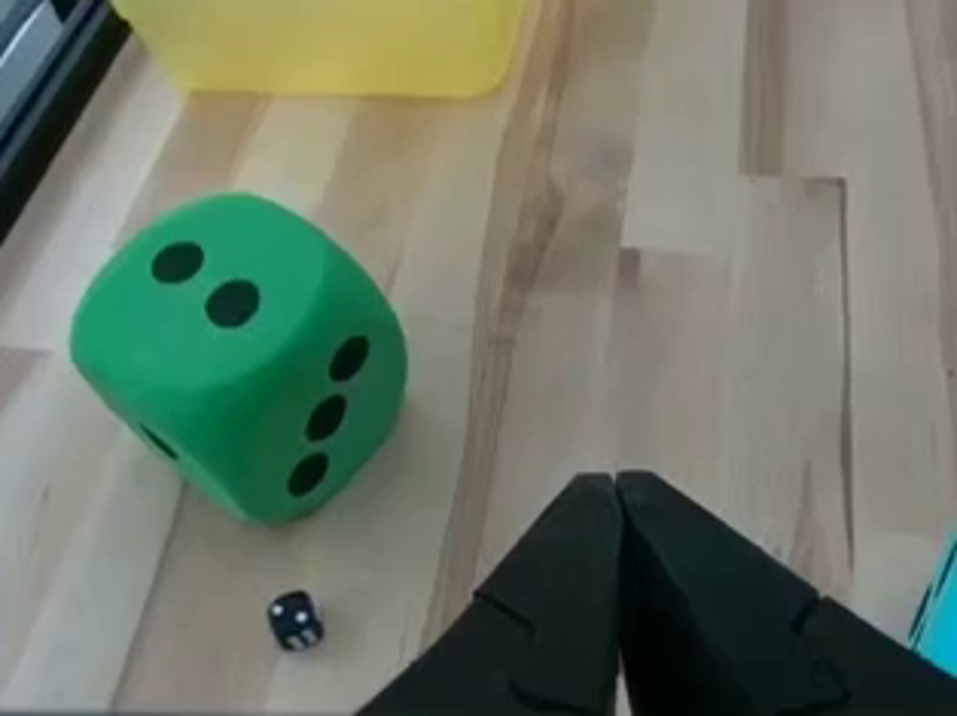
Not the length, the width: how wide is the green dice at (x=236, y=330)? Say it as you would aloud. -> Ten centimetres
